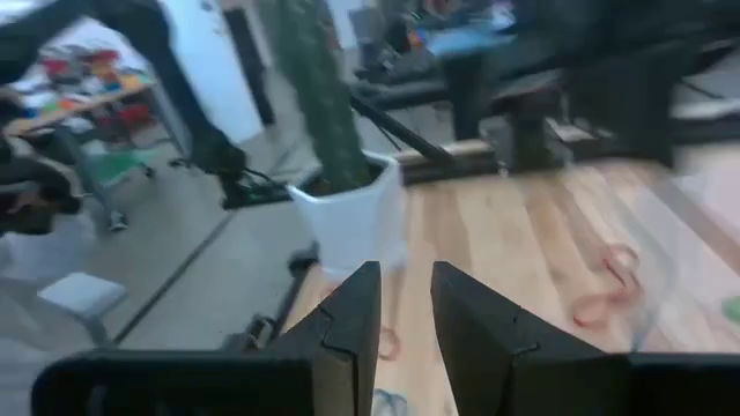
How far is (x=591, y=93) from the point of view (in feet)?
0.779

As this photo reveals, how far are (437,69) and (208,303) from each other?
5.414ft

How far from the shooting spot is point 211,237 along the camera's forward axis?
8.801 ft

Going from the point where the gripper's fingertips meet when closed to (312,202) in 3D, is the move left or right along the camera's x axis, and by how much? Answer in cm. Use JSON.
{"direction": "left", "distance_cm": 8.0}

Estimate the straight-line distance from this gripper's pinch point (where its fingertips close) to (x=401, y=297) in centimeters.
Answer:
37.2

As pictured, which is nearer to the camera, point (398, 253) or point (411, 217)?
point (398, 253)

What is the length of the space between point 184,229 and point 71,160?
1.205 m

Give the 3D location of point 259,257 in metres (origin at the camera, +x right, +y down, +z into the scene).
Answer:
(-0.686, 0.276, 2.304)

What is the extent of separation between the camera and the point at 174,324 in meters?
1.917

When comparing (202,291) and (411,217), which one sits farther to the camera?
(202,291)

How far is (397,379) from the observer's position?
0.370m

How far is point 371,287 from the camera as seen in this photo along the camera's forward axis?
86mm

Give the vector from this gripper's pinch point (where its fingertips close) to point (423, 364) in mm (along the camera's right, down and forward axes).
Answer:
(42, 135, 268)

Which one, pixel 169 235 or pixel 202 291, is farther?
pixel 169 235

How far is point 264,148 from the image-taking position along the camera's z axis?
4.199 m

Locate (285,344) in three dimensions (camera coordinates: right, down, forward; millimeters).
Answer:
(-14, 21, 60)

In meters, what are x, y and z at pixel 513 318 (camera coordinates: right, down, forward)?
(0.027, 0.020, 0.071)

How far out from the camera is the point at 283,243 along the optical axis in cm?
237.9

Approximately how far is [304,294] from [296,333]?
46.8 cm

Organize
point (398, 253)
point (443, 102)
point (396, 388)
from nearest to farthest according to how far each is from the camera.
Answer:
point (396, 388) < point (398, 253) < point (443, 102)

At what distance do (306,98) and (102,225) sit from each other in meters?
3.680

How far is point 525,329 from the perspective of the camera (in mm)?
66

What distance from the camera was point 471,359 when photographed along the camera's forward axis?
76 millimetres

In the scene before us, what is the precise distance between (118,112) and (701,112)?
4629 mm

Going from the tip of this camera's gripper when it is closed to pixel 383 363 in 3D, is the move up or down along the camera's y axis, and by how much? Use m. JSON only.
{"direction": "down", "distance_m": 0.139}

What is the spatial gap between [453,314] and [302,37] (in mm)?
391

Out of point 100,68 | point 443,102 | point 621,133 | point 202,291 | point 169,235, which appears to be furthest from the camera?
point 100,68
